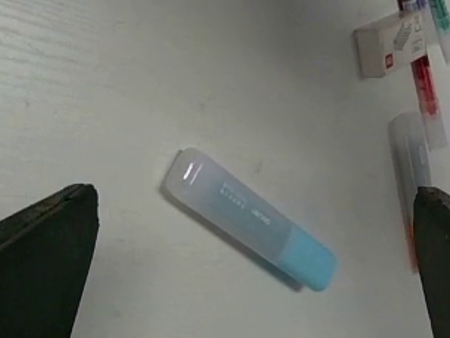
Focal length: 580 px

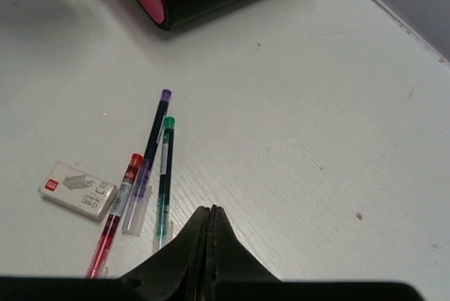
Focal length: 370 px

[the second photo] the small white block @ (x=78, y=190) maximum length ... 5.5 centimeters
